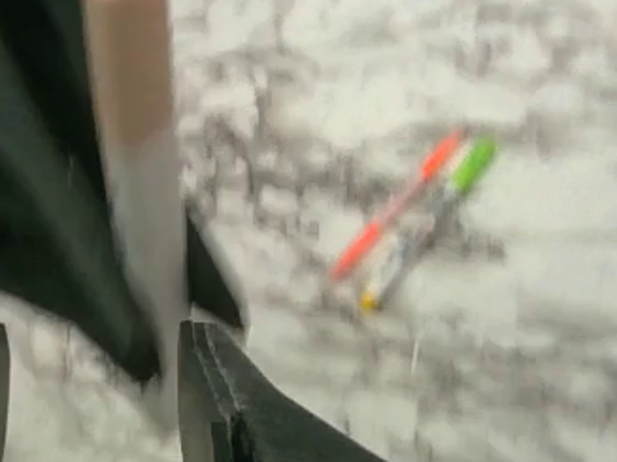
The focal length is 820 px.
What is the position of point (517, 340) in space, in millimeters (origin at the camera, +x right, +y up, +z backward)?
(108, -59, -470)

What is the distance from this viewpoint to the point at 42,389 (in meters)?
0.55

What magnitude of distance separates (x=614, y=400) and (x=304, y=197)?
0.789ft

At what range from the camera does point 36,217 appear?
0.494 ft

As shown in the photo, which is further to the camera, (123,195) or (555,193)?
(555,193)

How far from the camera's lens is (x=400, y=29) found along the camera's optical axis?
0.68m

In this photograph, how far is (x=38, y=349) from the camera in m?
0.58

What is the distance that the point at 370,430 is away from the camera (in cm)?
46.0

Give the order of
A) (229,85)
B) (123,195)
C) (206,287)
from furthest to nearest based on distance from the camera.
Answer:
(229,85) > (206,287) > (123,195)

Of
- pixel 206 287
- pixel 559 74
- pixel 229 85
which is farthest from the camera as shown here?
pixel 229 85

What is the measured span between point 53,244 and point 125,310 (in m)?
0.02

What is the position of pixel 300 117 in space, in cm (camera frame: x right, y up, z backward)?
(-0.9, 8.7, -64.7)

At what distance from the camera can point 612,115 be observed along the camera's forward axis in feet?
1.81

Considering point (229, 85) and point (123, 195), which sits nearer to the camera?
point (123, 195)

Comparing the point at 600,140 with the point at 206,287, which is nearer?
the point at 206,287

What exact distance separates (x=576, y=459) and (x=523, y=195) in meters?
0.17

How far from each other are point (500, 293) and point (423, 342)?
0.05 metres

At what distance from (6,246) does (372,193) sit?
1.342ft

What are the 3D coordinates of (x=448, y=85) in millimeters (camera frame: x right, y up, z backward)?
(95, 103, -617)

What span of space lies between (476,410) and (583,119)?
0.691 feet

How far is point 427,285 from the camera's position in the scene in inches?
20.11

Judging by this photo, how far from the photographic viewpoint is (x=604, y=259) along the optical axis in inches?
19.18

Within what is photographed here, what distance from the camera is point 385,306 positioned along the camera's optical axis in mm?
510
